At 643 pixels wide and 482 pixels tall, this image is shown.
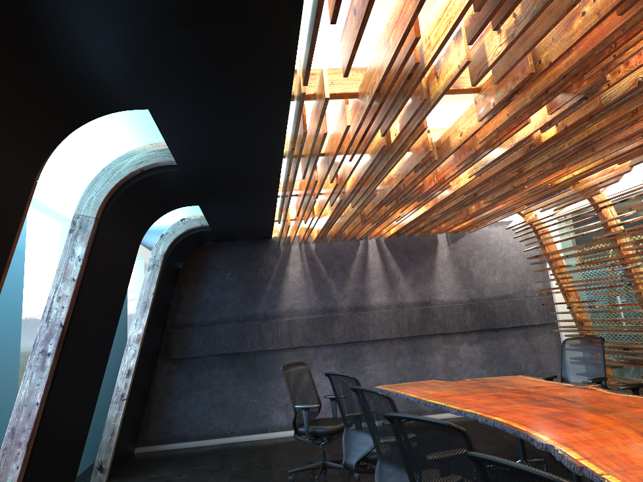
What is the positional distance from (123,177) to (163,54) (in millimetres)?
2212

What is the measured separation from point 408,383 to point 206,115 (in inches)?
200

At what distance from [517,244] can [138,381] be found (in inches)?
257

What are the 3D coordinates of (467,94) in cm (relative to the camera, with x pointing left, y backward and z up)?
(-134, -514, 133)

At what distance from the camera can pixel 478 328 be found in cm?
993

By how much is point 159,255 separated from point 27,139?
197 inches

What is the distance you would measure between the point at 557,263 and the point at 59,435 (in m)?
6.71

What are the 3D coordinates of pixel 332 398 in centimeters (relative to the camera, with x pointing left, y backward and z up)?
(-13, -715, -184)

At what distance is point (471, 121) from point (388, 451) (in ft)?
7.90

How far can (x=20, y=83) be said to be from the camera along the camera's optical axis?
2.66 meters

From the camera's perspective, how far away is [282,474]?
7.16 meters

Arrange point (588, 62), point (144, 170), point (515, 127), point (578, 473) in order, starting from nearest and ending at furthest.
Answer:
point (588, 62) → point (578, 473) → point (515, 127) → point (144, 170)

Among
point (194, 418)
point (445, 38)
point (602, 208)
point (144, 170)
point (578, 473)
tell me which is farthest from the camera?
point (194, 418)

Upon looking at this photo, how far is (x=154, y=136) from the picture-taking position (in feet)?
18.2

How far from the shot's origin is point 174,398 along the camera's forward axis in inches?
367

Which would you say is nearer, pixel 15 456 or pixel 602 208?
pixel 15 456

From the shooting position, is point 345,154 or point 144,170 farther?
point 144,170

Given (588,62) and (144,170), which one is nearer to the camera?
(588,62)

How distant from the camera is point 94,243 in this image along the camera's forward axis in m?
4.78

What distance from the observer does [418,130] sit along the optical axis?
13.3ft

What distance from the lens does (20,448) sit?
174 inches

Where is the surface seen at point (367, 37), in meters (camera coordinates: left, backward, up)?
(-0.32, -3.86, 1.41)

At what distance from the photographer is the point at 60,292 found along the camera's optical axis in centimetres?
459
